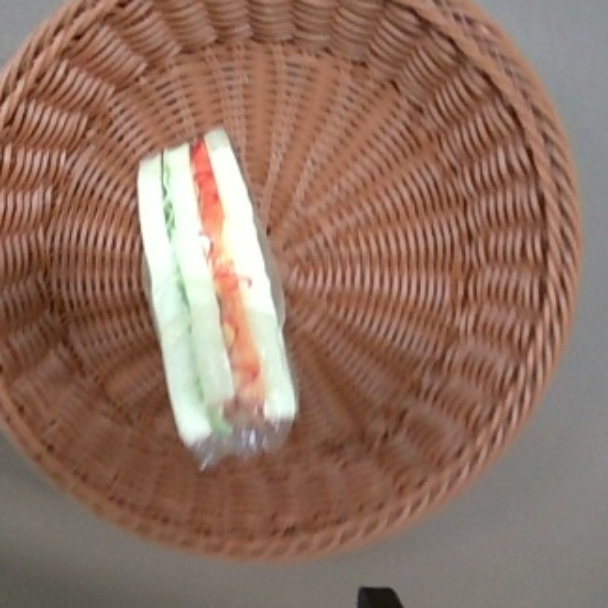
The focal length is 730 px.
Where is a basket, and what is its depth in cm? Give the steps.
Location: (423, 132)
Edges: (40, 468), (489, 20)
Size in the image = sqrt((489 - 40)**2 + (468 - 20)**2) = 634 px
Actual size ~ 28.8 cm
Distance = focal length * actual size / size in the image = 730 * 28.8 / 634 = 33.2 cm
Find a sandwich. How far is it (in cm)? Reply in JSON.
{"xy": [216, 299], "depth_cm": 29.7}
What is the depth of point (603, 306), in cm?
38.9
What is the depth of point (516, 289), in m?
0.346
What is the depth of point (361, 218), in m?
0.359
